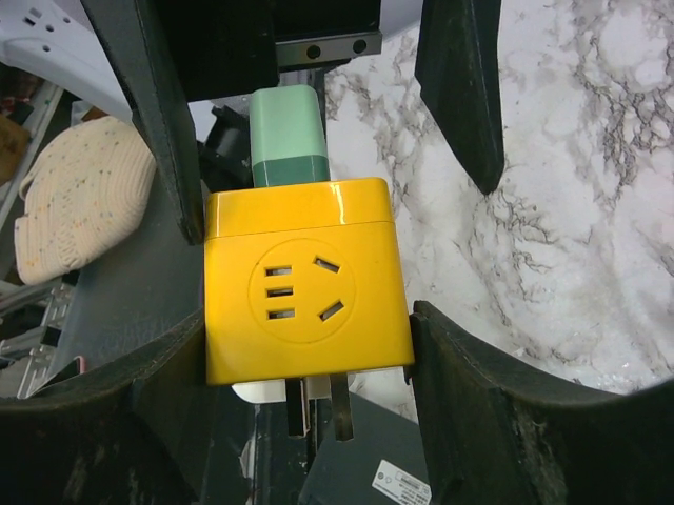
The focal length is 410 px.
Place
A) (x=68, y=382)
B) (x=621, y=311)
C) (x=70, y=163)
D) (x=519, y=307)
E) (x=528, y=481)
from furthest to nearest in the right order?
(x=70, y=163) > (x=519, y=307) > (x=621, y=311) > (x=68, y=382) > (x=528, y=481)

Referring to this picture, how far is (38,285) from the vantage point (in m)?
0.760

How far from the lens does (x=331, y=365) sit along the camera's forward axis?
0.363ft

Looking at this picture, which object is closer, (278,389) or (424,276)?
(278,389)

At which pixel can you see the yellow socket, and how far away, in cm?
(299,279), 11.8 cm

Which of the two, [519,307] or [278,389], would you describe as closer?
[278,389]

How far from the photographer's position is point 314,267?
119 mm

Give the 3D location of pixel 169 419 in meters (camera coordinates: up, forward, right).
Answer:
(-0.035, 0.087, -0.036)

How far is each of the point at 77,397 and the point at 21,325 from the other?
3.123ft

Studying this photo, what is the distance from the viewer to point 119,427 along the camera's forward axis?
0.068m

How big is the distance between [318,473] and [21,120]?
275.4cm

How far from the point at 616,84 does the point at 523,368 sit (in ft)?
1.405

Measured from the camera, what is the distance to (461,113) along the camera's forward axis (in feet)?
0.455

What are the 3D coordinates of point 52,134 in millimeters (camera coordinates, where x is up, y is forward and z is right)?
(647, 2171, -1535)

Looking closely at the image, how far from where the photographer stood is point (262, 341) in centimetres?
11.2

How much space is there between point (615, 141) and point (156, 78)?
0.399 metres

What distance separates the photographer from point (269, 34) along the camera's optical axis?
0.511ft

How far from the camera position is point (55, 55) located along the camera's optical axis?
36.2 cm
